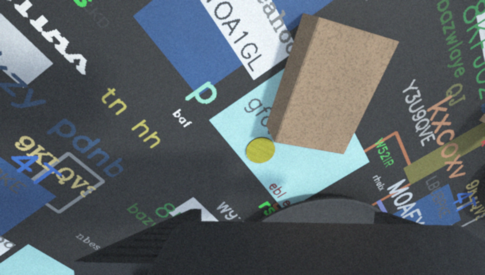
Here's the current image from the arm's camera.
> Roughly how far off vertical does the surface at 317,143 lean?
about 90°
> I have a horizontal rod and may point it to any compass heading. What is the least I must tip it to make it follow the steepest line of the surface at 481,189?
about 80°
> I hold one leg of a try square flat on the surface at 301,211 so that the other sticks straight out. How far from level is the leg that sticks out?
about 90°
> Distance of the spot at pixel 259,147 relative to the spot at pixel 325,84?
about 6.5 centimeters
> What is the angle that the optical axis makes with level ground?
about 61°
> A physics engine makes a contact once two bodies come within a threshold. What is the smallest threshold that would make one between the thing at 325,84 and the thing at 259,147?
about 0.9 centimeters
